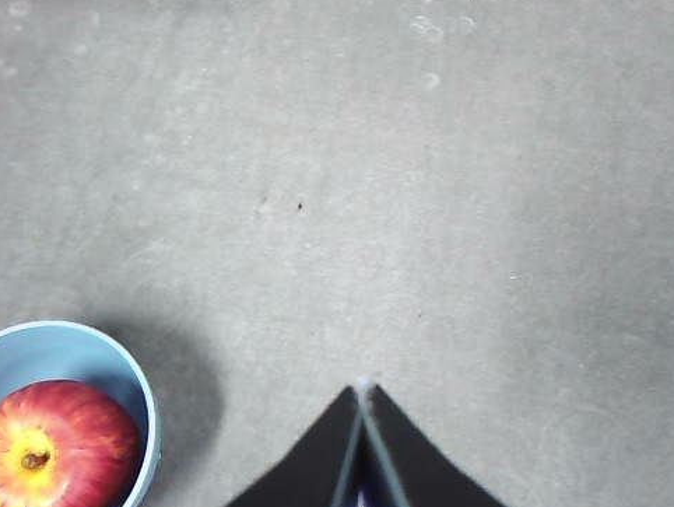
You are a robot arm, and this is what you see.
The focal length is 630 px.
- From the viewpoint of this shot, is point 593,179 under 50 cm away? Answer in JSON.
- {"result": true}
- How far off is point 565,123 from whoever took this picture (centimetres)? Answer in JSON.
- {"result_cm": 41.5}
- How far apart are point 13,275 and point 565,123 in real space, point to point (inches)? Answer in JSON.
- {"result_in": 14.3}
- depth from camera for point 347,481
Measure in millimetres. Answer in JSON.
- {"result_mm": 97}
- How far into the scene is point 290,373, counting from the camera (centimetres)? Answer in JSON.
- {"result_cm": 36.3}
